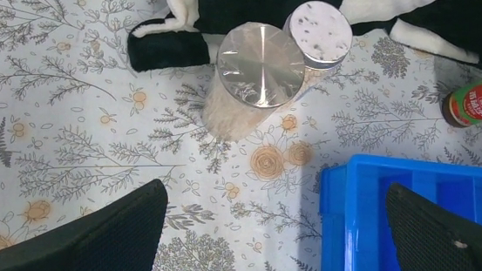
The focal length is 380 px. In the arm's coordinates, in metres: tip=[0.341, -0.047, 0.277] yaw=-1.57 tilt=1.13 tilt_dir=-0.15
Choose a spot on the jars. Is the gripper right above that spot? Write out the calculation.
Jars: at (261, 65)
Spot straight below the gripper: (206, 213)
Gap right in the image ≈ 0.020 m
Gap up in the image ≈ 0.104 m
Image right, in the arm's axes = (cos(yaw), sin(yaw)) = (cos(-1.57), sin(-1.57)) = (0.001, -1.000)
Image up, in the arm's axes = (-sin(yaw), cos(yaw)) = (1.000, 0.001)
Move = gap right × image right + gap up × image up = 0.020 × (0.001, -1.000) + 0.104 × (1.000, 0.001) = (0.104, -0.020) m
Target = tip + move = (0.341, -0.047) + (0.104, -0.020) = (0.445, -0.067) m
Length of the move = √(0.104² + (-0.020)²) = 0.106 m
Lined up (within 0.02 m)? 0.106 ≥ 0.02, so no
